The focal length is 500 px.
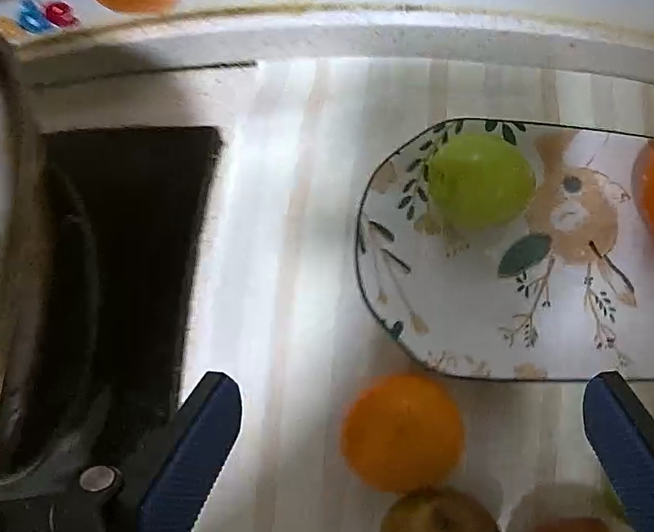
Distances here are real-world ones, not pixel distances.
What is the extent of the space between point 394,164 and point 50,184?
0.23 meters

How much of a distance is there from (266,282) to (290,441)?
103 mm

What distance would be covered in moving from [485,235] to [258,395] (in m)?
0.18

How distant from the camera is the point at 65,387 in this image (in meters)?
0.27

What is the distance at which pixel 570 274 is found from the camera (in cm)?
28.3

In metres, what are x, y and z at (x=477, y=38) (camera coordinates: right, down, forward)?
(0.104, -0.166, 0.316)

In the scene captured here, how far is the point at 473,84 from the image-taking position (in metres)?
0.34

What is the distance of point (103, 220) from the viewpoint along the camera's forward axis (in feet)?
1.14

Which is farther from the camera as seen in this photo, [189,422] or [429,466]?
[429,466]

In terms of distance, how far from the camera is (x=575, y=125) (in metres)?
0.32

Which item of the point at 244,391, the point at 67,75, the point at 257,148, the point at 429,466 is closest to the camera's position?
the point at 429,466

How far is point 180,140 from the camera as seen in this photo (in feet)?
1.17

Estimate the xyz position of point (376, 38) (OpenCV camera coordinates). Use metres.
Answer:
(0.032, -0.166, 0.331)

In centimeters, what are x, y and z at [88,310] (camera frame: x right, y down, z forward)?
(-15.2, 2.9, 28.4)

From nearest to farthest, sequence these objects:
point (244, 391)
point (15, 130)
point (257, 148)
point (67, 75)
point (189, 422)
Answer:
point (189, 422) → point (15, 130) → point (244, 391) → point (257, 148) → point (67, 75)

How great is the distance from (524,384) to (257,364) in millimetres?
167

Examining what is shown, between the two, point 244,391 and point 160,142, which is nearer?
point 244,391

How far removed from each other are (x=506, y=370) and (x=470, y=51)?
9.13 inches

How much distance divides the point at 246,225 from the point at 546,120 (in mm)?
228

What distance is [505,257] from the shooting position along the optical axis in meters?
0.29

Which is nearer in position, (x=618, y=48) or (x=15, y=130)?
(x=15, y=130)

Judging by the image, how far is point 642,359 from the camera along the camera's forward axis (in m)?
0.26

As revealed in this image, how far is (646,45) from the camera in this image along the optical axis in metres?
0.28
